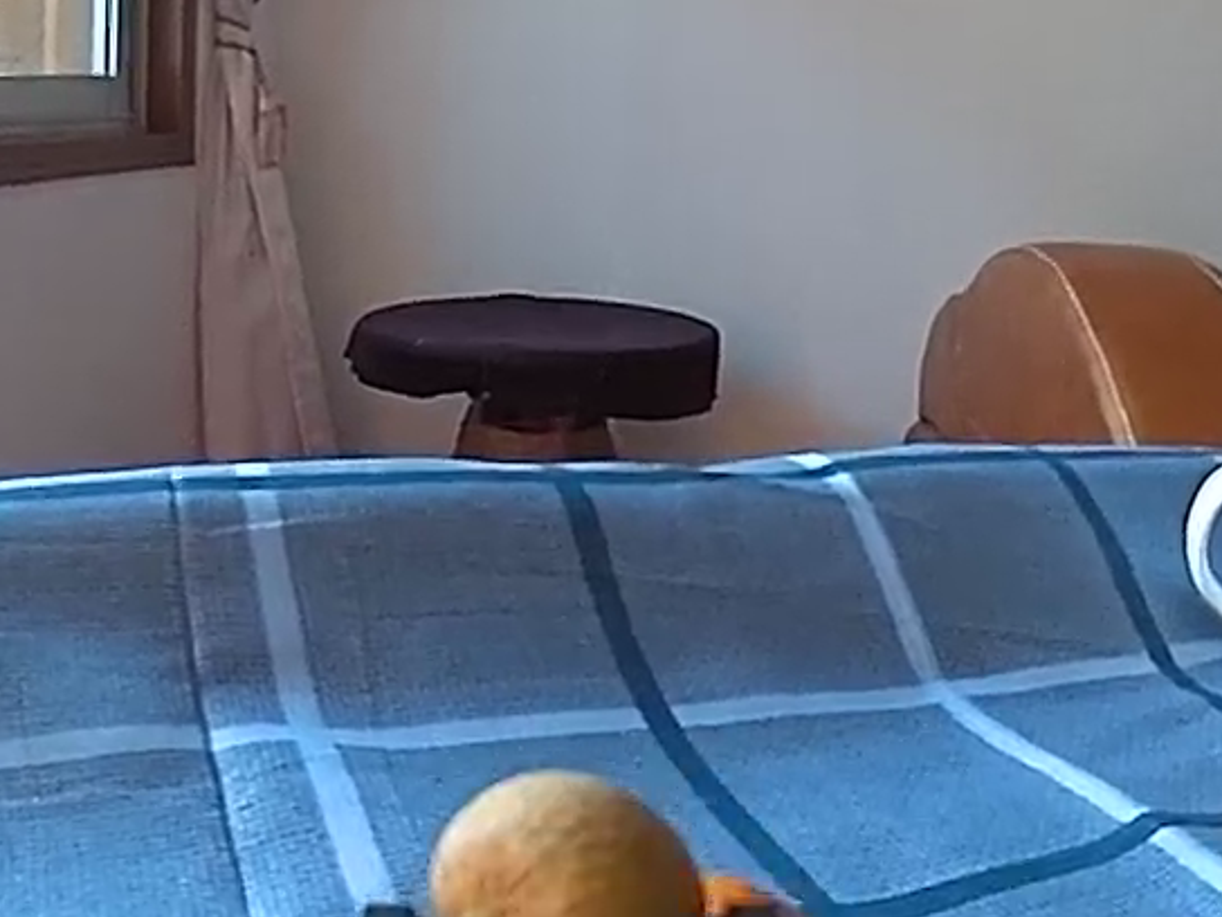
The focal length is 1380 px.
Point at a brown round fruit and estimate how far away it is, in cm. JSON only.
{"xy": [562, 882], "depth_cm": 11.4}
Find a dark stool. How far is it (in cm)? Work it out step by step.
Location: (537, 374)
Endpoints: (356, 376), (715, 376)
Size in the image = 715 - 356 = 359 px
True size ≈ 56.2 cm
Depth = focal length · true size / size in the image = 1380 · 56.2 / 359 = 216.0 cm
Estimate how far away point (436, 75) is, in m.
2.484
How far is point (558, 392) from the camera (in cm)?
209.6
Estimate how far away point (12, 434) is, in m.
1.867
